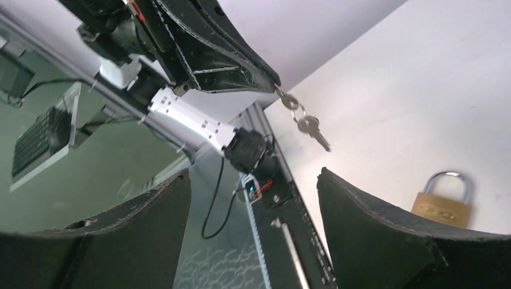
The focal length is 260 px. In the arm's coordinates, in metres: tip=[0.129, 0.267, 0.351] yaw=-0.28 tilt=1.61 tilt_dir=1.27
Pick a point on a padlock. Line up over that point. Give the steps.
Padlock: at (448, 211)
Where the gripper would land: below the image
Error right in the image ≈ 0.089 m
Error up in the image ≈ 0.086 m
Image right, in the arm's axes = (cos(yaw), sin(yaw)) = (cos(-0.28), sin(-0.28)) = (0.961, -0.276)
Image up, in the arm's axes = (-sin(yaw), cos(yaw)) = (0.276, 0.961)
Move = error right * image right + error up * image up = 0.089 * (0.961, -0.276) + 0.086 * (0.276, 0.961) = (0.109, 0.058) m
Target = tip + move = (0.129, 0.267) + (0.109, 0.058) = (0.238, 0.325) m
Length of the move = sqrt(0.109^2 + 0.058^2) = 0.123 m
Lined up already (within 0.02 m)? 0.123 >= 0.02, so no
